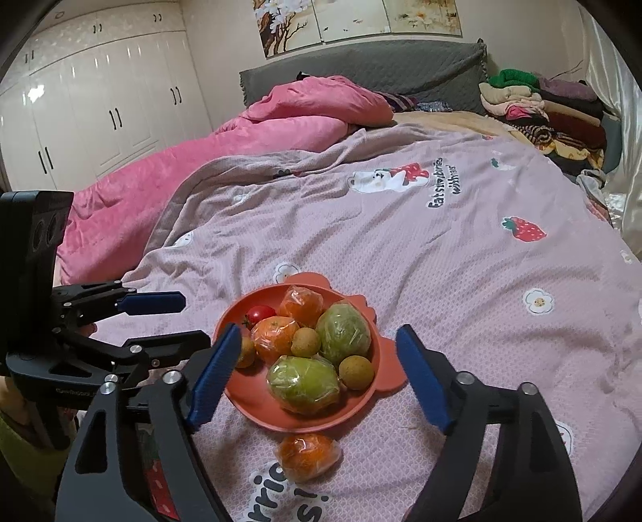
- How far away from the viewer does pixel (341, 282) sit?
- That's 25.3 cm.
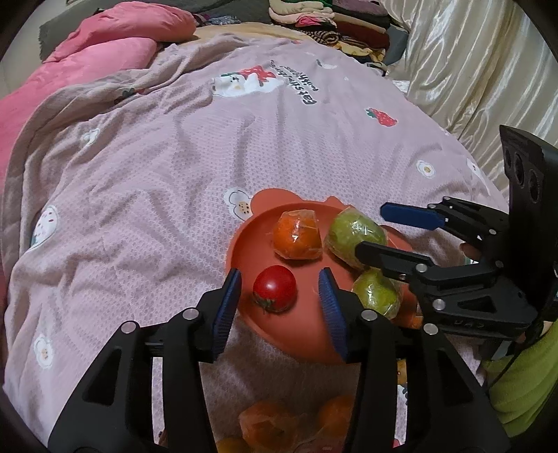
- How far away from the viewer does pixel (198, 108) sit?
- That's 25.7 cm.
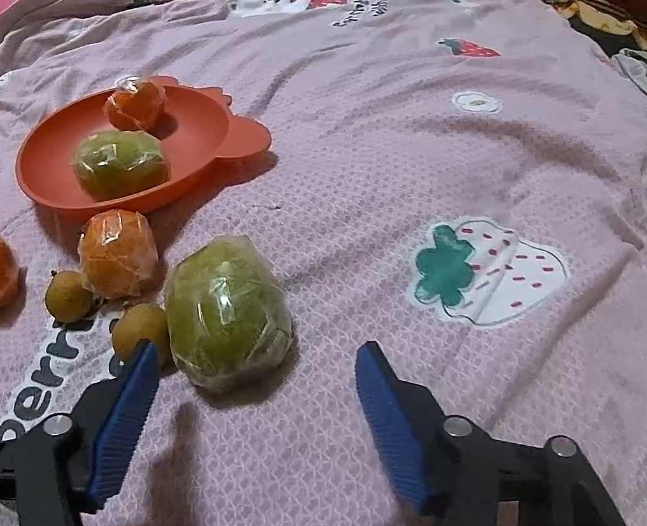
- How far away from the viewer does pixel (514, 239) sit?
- That's 16.7 cm.
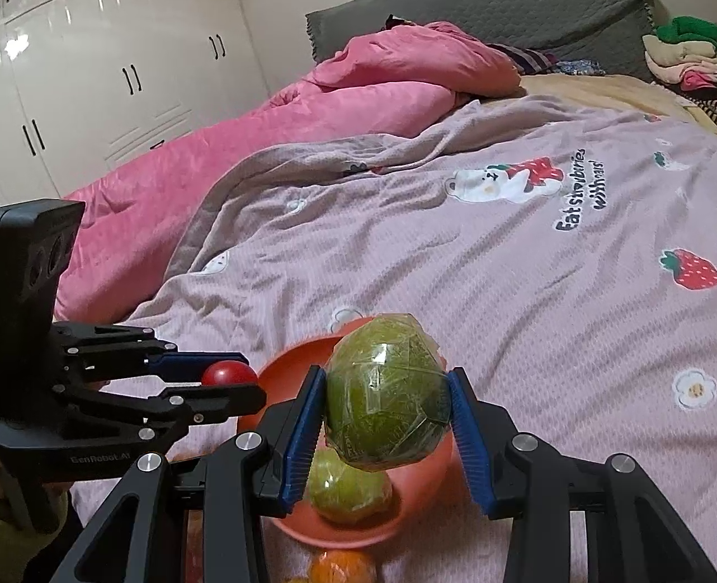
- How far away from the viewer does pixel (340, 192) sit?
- That's 44.5 cm.
